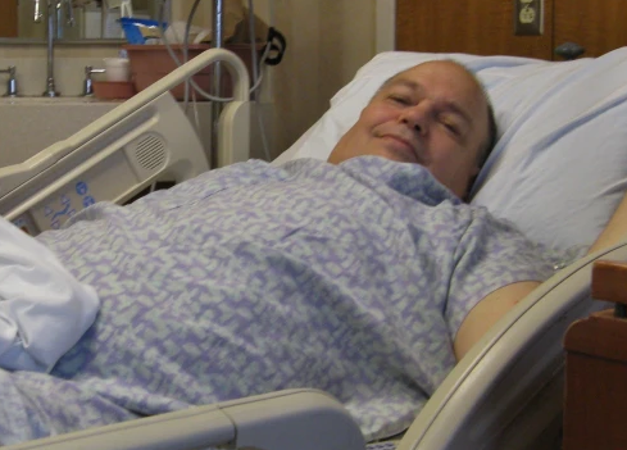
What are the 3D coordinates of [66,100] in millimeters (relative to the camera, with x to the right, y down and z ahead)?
(-818, -412, 3472)

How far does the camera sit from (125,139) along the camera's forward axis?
2305mm

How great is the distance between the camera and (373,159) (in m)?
1.67

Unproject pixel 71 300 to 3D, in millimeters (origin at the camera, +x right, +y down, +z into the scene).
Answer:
(-289, 90, 1253)

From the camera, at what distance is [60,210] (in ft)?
7.17

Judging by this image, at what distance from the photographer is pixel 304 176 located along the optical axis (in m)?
1.70

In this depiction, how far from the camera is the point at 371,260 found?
1449mm

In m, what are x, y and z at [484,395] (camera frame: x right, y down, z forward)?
(0.17, 0.17, 1.04)

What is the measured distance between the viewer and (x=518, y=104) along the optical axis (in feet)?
6.76

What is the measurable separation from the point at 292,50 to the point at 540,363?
8.70 feet

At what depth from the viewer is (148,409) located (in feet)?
4.09

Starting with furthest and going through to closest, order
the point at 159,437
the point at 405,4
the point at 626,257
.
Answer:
1. the point at 405,4
2. the point at 626,257
3. the point at 159,437

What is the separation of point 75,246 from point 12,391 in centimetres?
44

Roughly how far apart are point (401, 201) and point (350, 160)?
16 cm

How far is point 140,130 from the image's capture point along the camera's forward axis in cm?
234

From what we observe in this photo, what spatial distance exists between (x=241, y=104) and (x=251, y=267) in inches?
44.9

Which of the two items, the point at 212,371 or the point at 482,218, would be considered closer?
the point at 212,371

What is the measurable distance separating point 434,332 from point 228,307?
279 millimetres

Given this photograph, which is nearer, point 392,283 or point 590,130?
point 392,283

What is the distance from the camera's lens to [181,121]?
7.89ft

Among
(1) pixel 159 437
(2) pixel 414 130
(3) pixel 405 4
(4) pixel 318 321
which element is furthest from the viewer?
(3) pixel 405 4

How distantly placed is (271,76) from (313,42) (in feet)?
0.93

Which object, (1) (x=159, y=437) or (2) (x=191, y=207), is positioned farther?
(2) (x=191, y=207)
